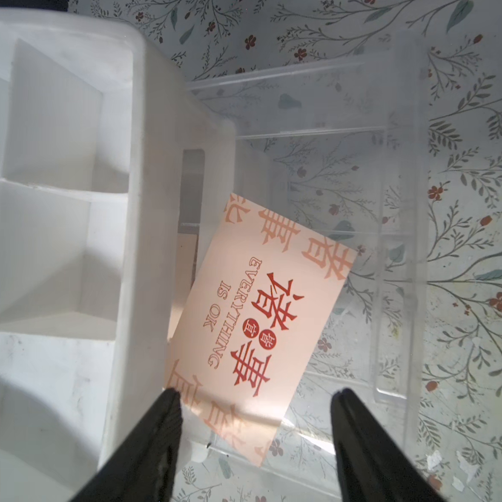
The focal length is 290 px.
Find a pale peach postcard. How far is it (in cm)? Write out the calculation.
Location: (271, 275)
Edge pixels: (204, 422), (294, 222)
Apparent size = √((294 - 204)² + (422 - 222)²) = 219 px
Physical size ≈ 13.8 cm
Distance = focal length × physical size / apparent size = 290 × 13.8 / 219 = 18.3 cm
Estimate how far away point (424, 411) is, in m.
0.270
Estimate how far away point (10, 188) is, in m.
0.144
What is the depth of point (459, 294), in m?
0.267
